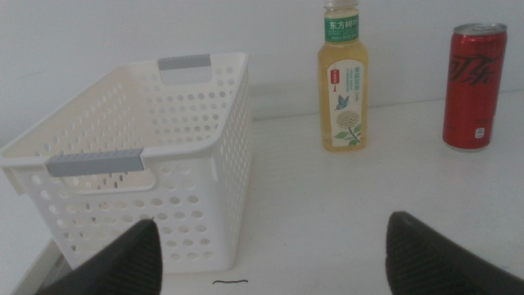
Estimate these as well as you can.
Checking: how far is the bottle from my camera right now? No need to be exact.
Answer: 43 centimetres.
How long is the red can in reality? No need to be exact.
Answer: 15 centimetres.
Report the depth value at the red can. No need to be exact.
Answer: 39 centimetres.
